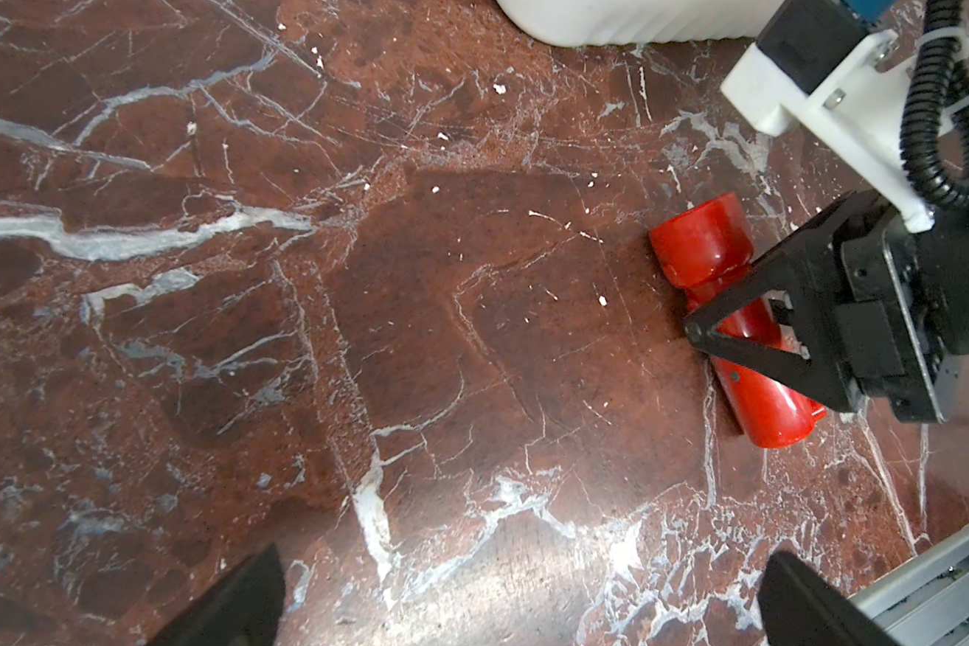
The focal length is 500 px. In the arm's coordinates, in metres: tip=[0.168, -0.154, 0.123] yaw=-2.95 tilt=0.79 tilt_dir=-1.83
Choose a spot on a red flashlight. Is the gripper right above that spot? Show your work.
Red flashlight: pixel (703, 240)
Where the gripper would land: (402, 495)
Error right in the image: about 0.138 m
Error up in the image: about 0.109 m
Image right, in the arm's axes = (cos(yaw), sin(yaw)) = (cos(-2.95), sin(-2.95)) = (-0.982, -0.190)
Image up, in the arm's axes = (-sin(yaw), cos(yaw)) = (0.190, -0.982)
Move = error right * image right + error up * image up = 0.138 * (-0.982, -0.190) + 0.109 * (0.190, -0.982) = (-0.115, -0.133) m
Goal = tip + move = (0.168, -0.154) + (-0.115, -0.133) = (0.053, -0.287) m
Distance to move = sqrt((-0.115)^2 + (-0.133)^2) = 0.176 m
Lined up (within 0.02 m)? 0.176 >= 0.02, so no
